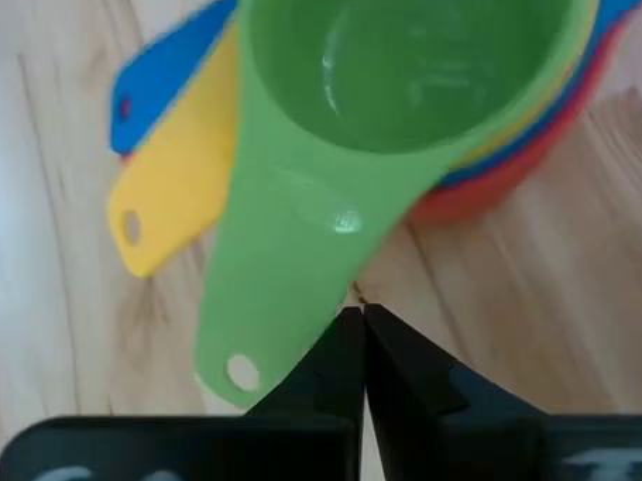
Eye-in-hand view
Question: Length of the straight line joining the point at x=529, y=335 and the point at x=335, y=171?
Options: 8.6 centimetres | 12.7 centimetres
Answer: 8.6 centimetres

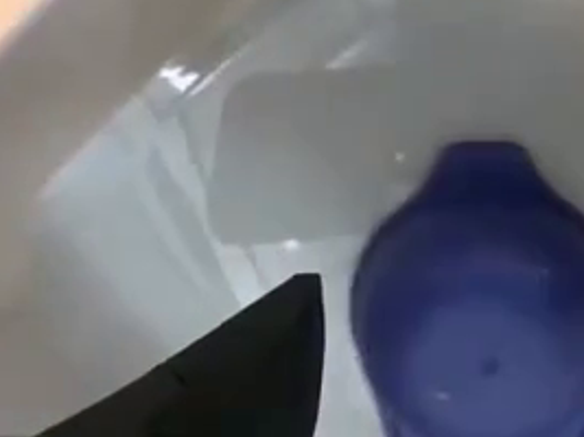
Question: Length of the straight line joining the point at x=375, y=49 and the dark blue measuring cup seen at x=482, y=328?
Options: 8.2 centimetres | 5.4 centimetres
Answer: 5.4 centimetres

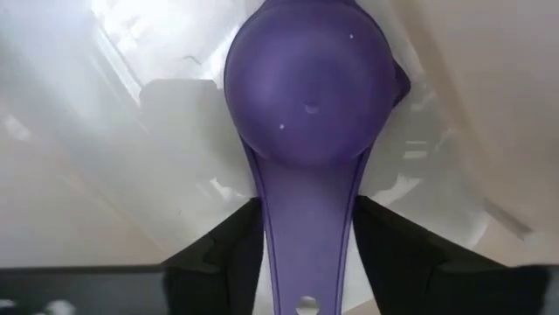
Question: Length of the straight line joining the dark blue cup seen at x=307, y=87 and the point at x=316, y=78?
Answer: 0.3 centimetres

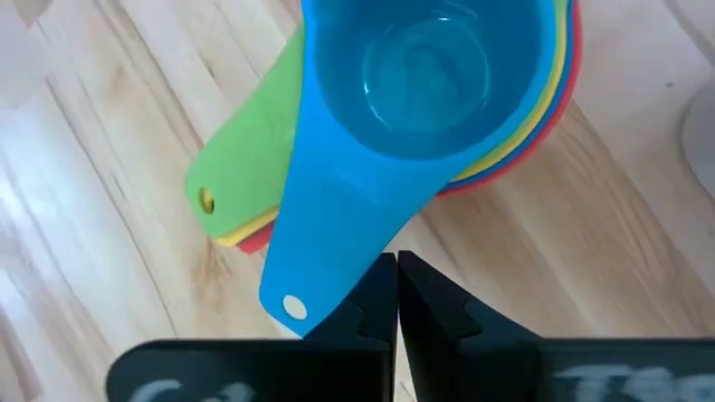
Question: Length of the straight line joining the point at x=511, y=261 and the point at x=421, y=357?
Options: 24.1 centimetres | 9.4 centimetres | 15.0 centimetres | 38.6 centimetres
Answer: 9.4 centimetres

